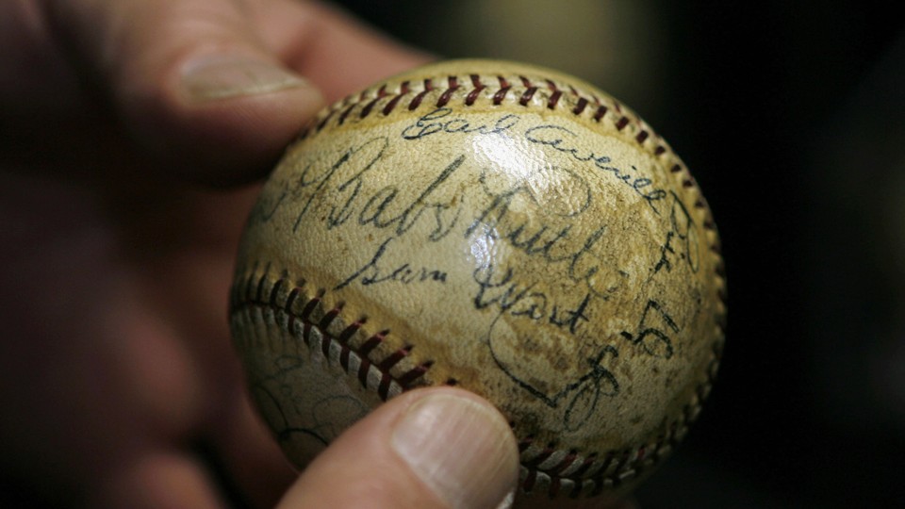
Q: Would a ruler show the aged baseball at (486, 271) as wider than 3cm?
Options: Yes | No
A: Yes
